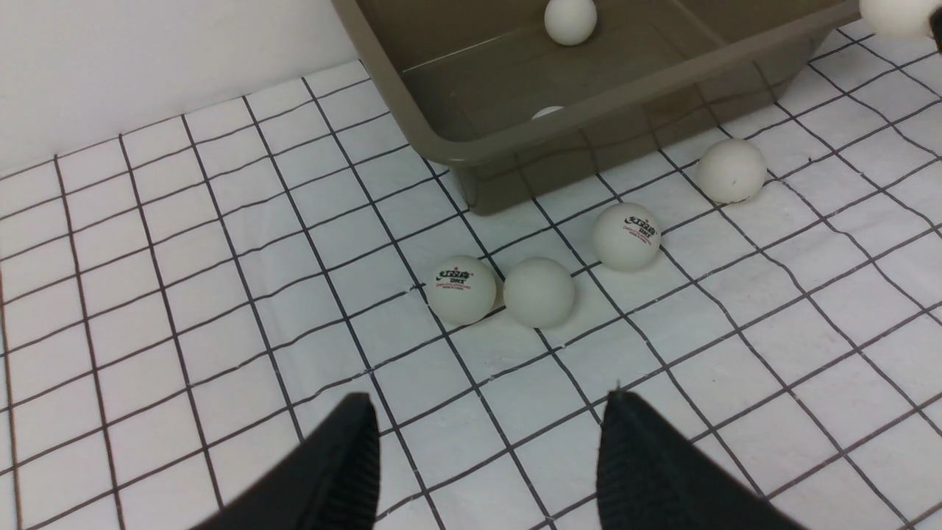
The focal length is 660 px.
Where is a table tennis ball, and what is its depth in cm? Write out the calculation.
Pixel: (538, 284)
Edge pixels: (503, 292), (575, 292)
Span in pixels = 575 - 503 = 72 px
Physical span ≈ 3.9 cm
Distance = focal length · physical span / span in pixels = 660 · 3.9 / 72 = 35.8 cm
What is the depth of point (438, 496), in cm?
32.8
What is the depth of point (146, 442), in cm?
35.6
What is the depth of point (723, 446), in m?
0.332
